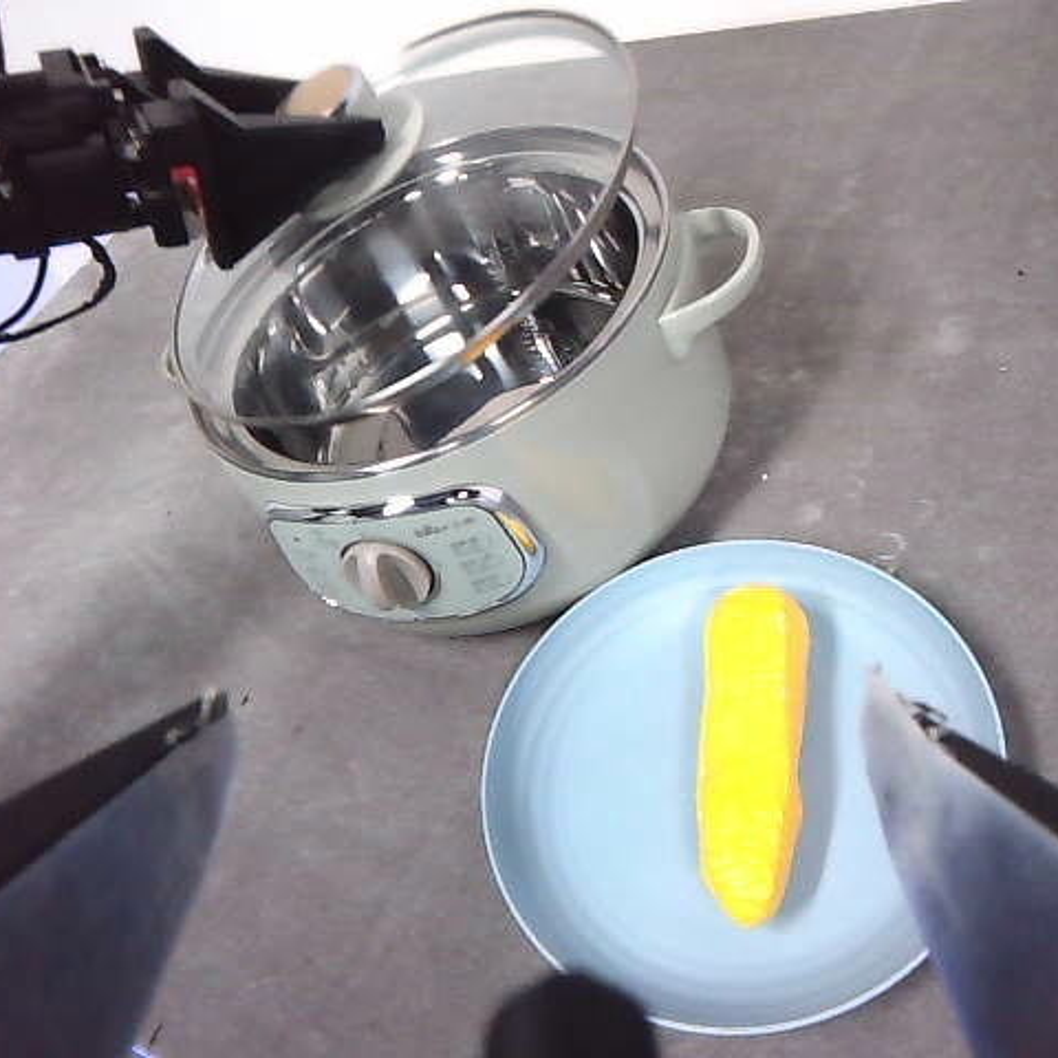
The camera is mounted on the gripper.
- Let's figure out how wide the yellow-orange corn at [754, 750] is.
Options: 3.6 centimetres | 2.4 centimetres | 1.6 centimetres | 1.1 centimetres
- 3.6 centimetres
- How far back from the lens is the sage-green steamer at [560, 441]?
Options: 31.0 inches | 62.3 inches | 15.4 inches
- 15.4 inches
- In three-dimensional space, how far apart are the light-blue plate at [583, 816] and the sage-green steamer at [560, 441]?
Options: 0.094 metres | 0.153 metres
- 0.153 metres
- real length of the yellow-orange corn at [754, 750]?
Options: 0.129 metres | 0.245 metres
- 0.129 metres
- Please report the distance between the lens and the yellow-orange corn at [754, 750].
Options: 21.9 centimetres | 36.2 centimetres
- 36.2 centimetres
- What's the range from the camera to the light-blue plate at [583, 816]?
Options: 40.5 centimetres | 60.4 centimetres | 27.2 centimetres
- 40.5 centimetres
